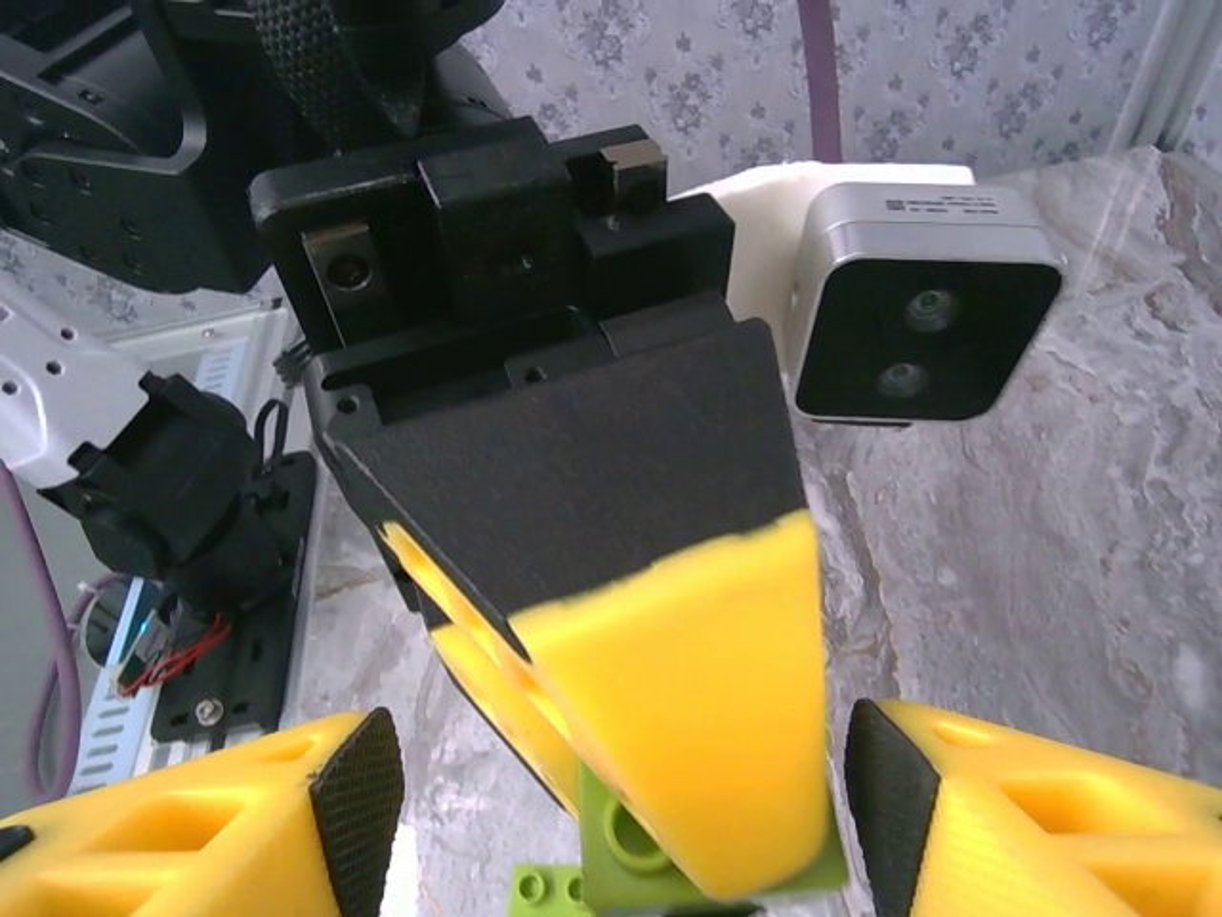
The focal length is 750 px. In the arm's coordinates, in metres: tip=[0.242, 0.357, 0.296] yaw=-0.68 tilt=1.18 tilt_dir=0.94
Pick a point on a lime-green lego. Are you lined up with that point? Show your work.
Lime-green lego: pixel (631, 877)
Where the gripper would land if lowered vertically: (622, 741)
Error right in the picture ≈ 0.000 m
Error up in the picture ≈ -0.013 m
Picture right, in the arm's axes = (cos(yaw), sin(yaw)) = (cos(-0.68), sin(-0.68)) = (0.778, -0.629)
Picture up, in the arm's axes = (-sin(yaw), cos(yaw)) = (0.629, 0.778)
Move = error right · picture right + error up · picture up = 0.000 · (0.778, -0.629) + (-0.013) · (0.629, 0.778) = (-0.008, -0.010) m
Target = tip + move = (0.242, 0.357) + (-0.008, -0.010) = (0.234, 0.347) m
Length of the move = √((-0.008)² + (-0.010)²) = 0.013 m
Lined up (within 0.02 m)? 0.013 < 0.02, so yes
